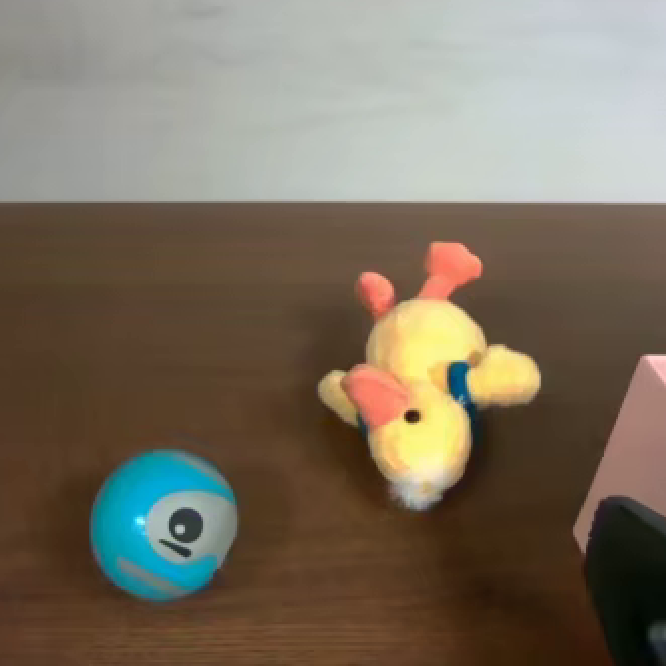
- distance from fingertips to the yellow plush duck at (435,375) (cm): 24.4
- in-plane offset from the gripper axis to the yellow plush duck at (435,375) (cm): right by 7.6 and down by 10.3
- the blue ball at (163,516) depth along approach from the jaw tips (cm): 11.1
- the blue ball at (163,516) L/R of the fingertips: left
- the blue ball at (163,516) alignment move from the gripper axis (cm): left by 4.4 and down by 10.3
